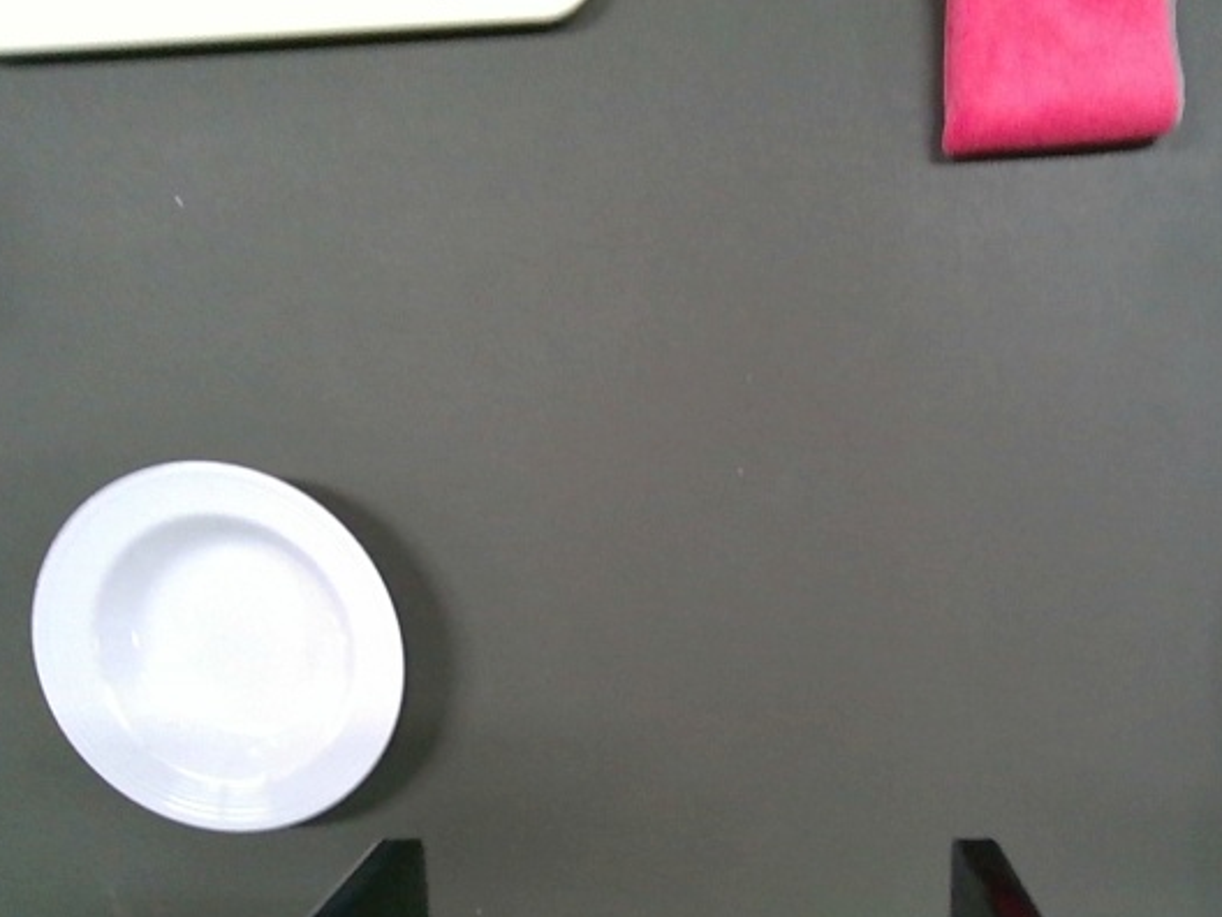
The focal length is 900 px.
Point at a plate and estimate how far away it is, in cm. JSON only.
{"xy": [218, 631], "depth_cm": 54.4}
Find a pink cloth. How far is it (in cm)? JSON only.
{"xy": [1044, 70], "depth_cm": 45.5}
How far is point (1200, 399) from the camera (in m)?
0.499
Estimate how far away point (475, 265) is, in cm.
50.5
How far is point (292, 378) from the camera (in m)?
0.523
